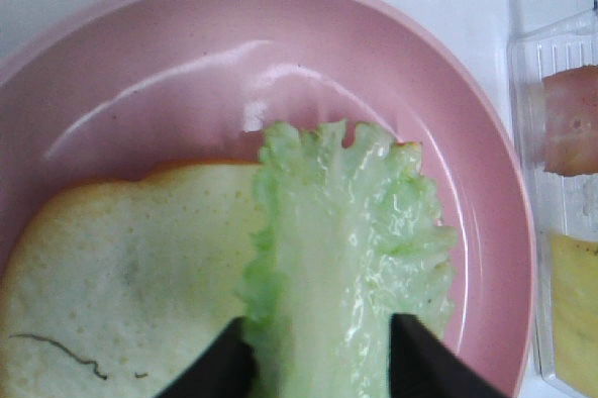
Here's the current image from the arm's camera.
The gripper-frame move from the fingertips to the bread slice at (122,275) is 5.0 centimeters left, 1.5 centimeters up and 1.2 centimeters forward.
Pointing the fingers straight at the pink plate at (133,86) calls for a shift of 5.1 centimeters left and 5.8 centimeters up.
